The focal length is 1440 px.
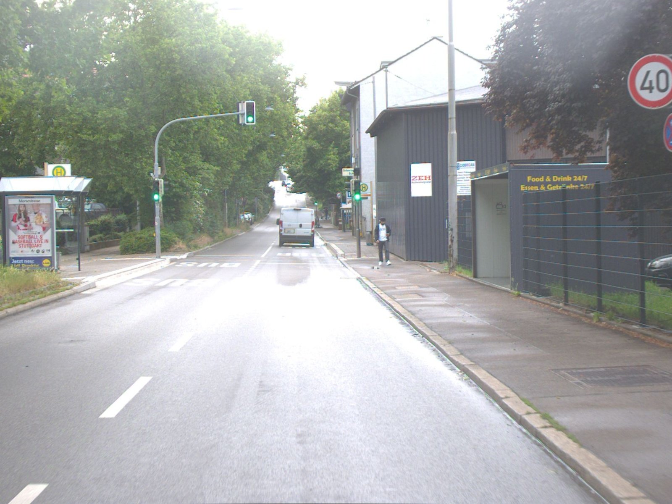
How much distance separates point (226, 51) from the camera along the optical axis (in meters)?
65.1

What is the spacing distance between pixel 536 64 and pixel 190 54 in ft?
143

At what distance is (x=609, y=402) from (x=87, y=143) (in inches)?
2191

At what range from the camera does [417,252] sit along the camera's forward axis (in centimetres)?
5478

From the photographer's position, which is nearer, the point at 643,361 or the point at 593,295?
the point at 643,361

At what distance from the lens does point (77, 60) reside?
99.2 ft

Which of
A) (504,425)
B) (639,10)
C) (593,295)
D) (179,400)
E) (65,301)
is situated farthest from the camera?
(65,301)

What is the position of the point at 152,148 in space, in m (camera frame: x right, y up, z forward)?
(-8.42, 4.72, 65.81)

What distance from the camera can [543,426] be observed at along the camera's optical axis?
10472mm

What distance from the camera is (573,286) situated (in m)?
25.9

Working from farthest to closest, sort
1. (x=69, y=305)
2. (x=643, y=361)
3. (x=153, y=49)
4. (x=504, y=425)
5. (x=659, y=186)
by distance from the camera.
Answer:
(x=153, y=49), (x=69, y=305), (x=659, y=186), (x=643, y=361), (x=504, y=425)

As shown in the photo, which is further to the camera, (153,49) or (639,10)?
(153,49)

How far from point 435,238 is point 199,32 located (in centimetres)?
1803

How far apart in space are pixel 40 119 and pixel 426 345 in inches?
2029

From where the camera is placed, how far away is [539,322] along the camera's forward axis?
20.4 meters

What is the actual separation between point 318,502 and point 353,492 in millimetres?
313

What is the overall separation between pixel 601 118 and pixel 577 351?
4187mm

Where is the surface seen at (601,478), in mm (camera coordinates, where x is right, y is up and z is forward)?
(1548, -1311, 8430)

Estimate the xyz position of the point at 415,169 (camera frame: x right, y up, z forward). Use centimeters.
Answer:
(299, 309, 5411)

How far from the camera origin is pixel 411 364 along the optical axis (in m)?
15.8

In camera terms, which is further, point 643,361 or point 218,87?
point 218,87

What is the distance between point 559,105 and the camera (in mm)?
19985

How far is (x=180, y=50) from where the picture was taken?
64.2 m
